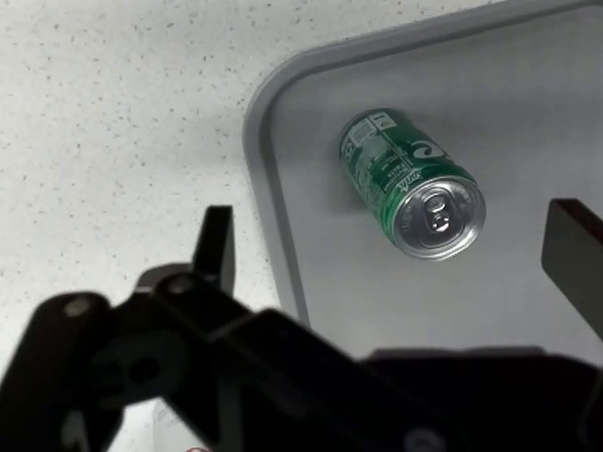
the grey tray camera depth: 0.41 metres
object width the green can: 0.05 metres
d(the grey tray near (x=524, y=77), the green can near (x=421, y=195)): 0.16 metres
